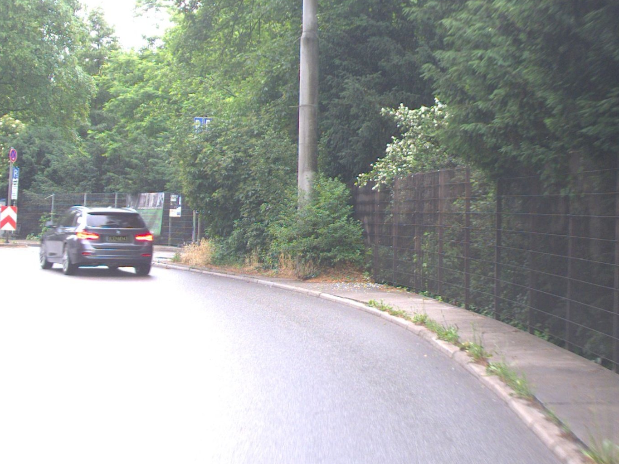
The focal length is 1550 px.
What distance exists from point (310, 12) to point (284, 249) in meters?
5.25

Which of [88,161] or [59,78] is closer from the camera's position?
[88,161]

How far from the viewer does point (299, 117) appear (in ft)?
114

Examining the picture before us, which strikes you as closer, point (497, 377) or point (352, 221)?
point (497, 377)

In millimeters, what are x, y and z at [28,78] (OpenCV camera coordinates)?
(-14190, -7733, 78969)

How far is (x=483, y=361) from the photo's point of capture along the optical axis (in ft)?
47.3

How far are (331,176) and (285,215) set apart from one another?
3787mm

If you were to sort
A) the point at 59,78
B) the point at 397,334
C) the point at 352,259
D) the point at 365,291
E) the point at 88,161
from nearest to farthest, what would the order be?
the point at 397,334 → the point at 365,291 → the point at 352,259 → the point at 88,161 → the point at 59,78

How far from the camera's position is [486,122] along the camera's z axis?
17574 mm

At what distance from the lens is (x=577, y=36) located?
12547 millimetres

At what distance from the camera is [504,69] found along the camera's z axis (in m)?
14.8

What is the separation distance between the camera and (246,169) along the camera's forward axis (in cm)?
3461

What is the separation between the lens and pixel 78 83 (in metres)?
74.9

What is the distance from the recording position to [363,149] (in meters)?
30.9

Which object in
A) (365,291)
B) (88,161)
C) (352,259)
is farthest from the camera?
(88,161)

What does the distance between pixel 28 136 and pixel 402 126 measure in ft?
130

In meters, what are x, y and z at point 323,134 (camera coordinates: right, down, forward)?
(0.28, -1.92, 30.65)

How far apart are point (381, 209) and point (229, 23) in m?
12.7

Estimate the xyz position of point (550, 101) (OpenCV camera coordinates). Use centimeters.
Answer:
(232, -125, 1495)

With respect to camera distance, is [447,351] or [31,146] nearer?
[447,351]

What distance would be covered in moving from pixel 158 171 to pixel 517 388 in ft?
149

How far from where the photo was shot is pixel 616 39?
11633mm

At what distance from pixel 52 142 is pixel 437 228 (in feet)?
150
